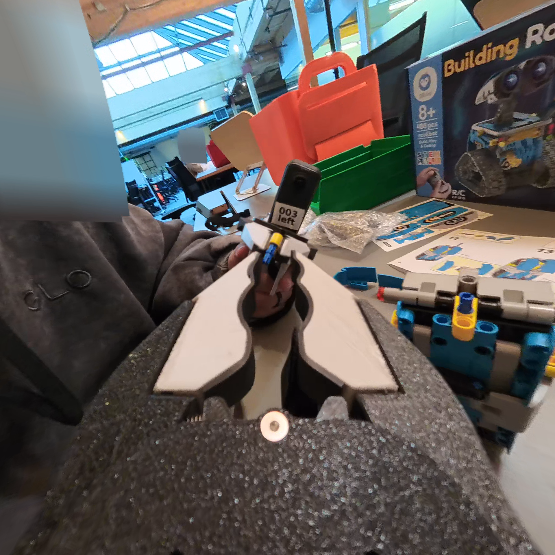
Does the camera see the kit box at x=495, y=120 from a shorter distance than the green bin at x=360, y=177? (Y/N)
Y
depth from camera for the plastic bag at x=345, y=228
Its depth is about 38.9 centimetres.
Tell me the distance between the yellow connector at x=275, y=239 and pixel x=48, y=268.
Close to 27.0 centimetres.
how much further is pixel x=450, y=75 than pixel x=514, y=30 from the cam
Approximately 7.5 centimetres.
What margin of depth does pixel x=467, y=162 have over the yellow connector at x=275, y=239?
22.0 centimetres farther.
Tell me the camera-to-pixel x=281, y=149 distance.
That's 72.5 centimetres.
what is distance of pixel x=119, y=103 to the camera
Close to 488.5 centimetres.
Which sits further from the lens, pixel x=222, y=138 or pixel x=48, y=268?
Pixel x=222, y=138.
